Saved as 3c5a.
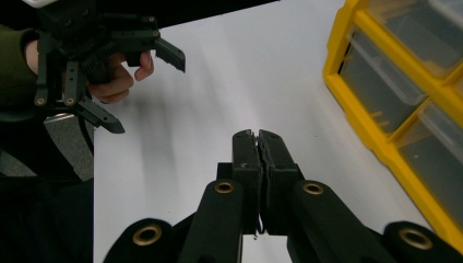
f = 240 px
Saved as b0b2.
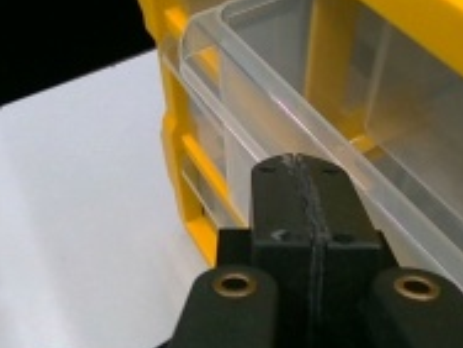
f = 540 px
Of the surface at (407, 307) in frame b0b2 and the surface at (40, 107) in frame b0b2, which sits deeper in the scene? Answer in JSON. {"result": "surface at (40, 107) in frame b0b2"}
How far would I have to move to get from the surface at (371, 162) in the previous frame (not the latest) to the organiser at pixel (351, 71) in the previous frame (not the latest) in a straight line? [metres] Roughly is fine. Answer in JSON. {"result_m": 0.12}
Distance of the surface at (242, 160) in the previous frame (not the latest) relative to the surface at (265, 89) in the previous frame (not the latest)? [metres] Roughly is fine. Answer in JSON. {"result_m": 0.30}
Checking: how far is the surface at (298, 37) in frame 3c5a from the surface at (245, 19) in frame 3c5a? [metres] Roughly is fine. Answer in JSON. {"result_m": 0.11}
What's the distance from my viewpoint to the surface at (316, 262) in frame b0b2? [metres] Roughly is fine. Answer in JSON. {"result_m": 0.08}
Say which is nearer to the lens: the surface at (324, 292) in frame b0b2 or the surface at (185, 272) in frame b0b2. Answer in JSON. {"result": "surface at (324, 292) in frame b0b2"}
